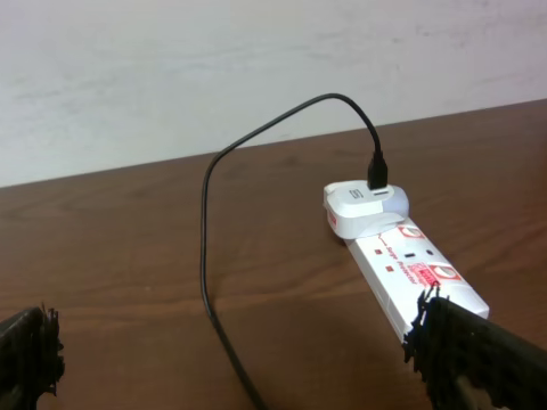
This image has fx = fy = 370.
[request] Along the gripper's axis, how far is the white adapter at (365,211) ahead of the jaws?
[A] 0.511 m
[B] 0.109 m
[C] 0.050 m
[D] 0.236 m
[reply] [D] 0.236 m
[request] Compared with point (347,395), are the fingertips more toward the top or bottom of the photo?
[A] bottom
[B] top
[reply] [B] top
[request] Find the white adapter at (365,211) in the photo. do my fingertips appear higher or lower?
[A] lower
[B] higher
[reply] [A] lower
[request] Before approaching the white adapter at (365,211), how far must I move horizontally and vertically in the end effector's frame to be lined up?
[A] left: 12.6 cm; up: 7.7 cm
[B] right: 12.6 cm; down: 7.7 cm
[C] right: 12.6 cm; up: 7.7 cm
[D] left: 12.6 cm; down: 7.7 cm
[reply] [B] right: 12.6 cm; down: 7.7 cm
